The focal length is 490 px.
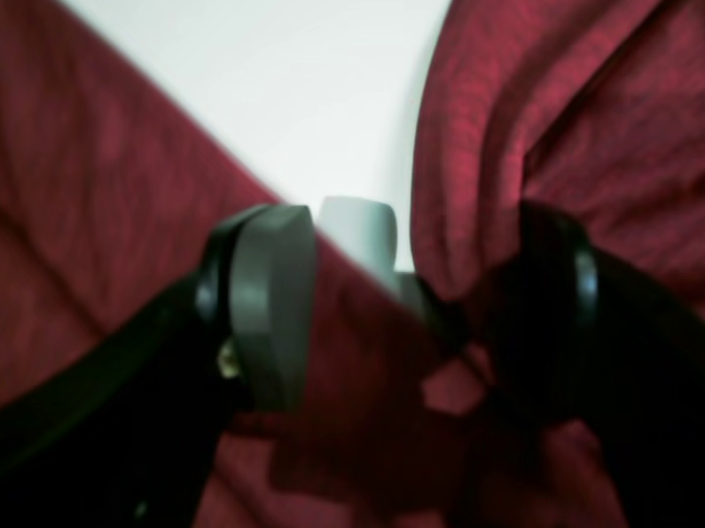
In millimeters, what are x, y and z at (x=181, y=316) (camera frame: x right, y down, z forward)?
(-26, 8, 79)

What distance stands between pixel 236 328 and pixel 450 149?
68 mm

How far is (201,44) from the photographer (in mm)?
147

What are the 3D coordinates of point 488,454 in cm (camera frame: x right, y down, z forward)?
(3.3, 4.6, 11.6)

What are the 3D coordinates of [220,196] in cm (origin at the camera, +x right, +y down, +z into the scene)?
(-3.7, -2.0, 14.4)

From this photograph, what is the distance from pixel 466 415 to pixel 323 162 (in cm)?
7.6

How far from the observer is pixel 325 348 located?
13.0cm

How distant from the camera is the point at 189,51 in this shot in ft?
0.487

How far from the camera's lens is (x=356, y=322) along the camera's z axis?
0.129m

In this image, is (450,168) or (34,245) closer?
(450,168)

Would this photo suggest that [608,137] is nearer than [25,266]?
Yes

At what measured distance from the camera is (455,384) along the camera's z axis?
121 mm

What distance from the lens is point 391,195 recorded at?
5.03 inches

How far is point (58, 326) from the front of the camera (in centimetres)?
16.3

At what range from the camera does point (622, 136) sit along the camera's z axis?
110 millimetres

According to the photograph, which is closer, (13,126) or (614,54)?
(614,54)

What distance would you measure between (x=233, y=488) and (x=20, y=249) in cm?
10.4

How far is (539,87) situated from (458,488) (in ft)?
0.330

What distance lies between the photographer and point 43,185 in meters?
0.164

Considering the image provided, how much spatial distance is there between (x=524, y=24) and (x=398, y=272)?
7.2 cm
